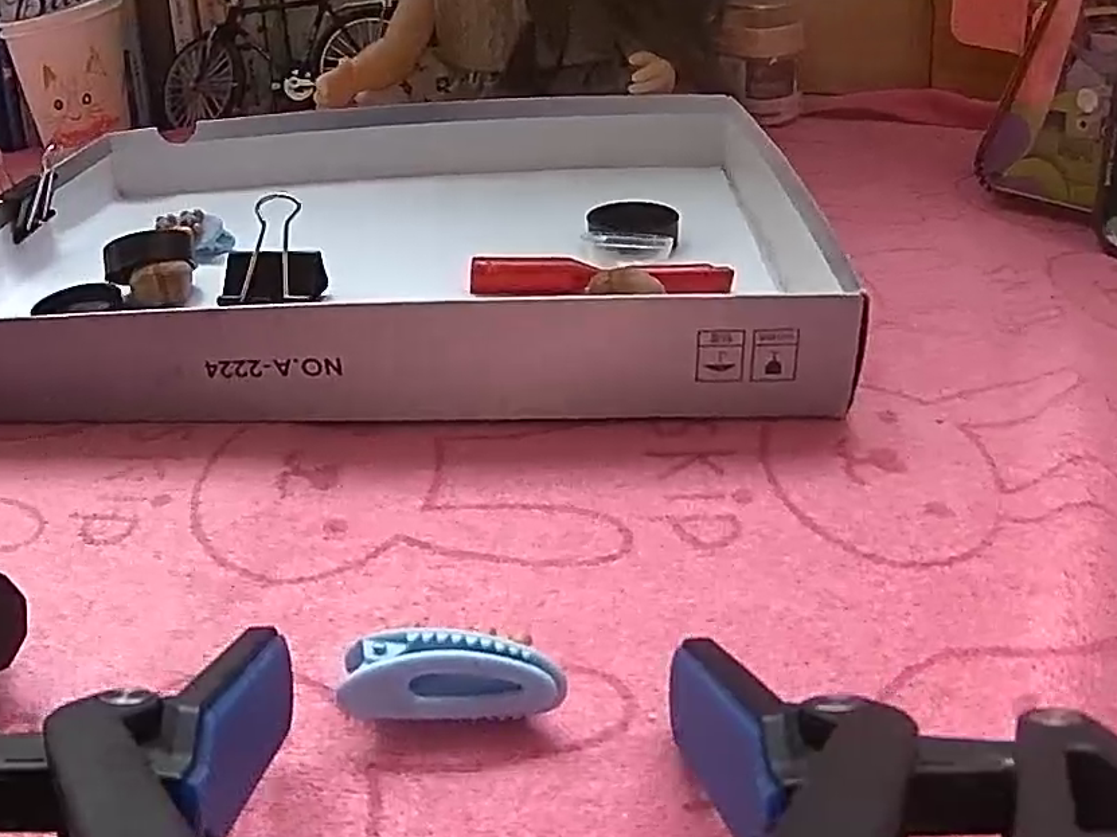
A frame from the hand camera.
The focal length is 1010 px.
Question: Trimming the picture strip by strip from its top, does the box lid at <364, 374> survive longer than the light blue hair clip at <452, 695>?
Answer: no

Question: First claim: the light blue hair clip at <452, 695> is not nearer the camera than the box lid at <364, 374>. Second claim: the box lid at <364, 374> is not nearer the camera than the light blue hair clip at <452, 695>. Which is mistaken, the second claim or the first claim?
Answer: the first claim

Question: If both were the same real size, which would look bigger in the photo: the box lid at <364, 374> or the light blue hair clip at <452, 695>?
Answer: the light blue hair clip

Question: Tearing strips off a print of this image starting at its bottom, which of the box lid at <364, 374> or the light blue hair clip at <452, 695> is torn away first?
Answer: the light blue hair clip

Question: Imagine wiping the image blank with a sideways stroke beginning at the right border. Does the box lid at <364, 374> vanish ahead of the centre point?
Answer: no

